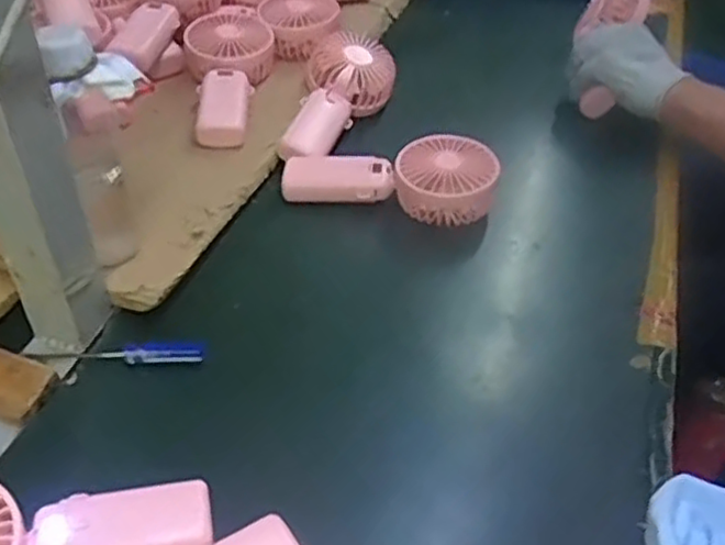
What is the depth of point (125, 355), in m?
0.507
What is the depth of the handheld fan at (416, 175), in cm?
63.9
